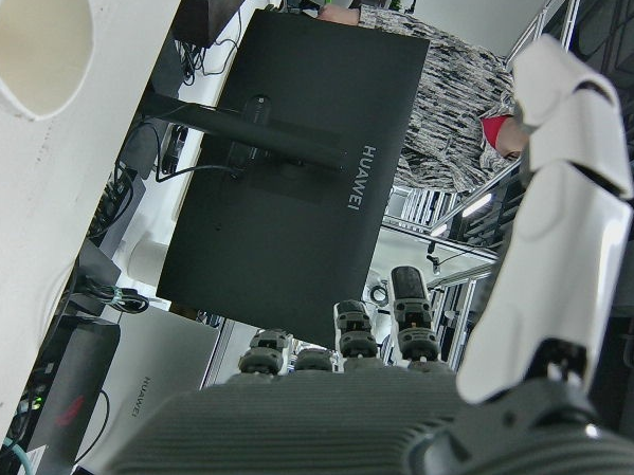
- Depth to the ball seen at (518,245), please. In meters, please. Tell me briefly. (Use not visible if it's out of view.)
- not visible
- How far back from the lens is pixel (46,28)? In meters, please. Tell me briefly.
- Approximately 0.290 meters.
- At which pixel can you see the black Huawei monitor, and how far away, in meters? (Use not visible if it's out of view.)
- (293,180), 0.776 meters
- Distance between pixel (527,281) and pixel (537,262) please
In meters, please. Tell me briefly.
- About 0.004 meters apart.
